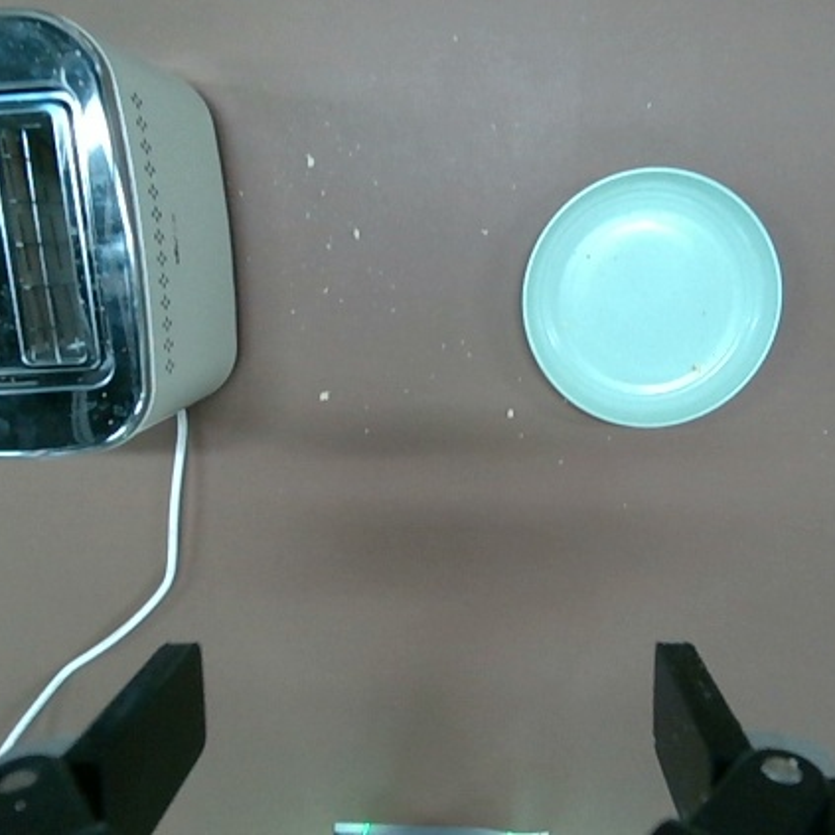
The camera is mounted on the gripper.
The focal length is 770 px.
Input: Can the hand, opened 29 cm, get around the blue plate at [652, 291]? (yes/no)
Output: yes
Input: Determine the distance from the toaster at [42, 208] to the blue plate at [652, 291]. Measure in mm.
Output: approximately 420 mm
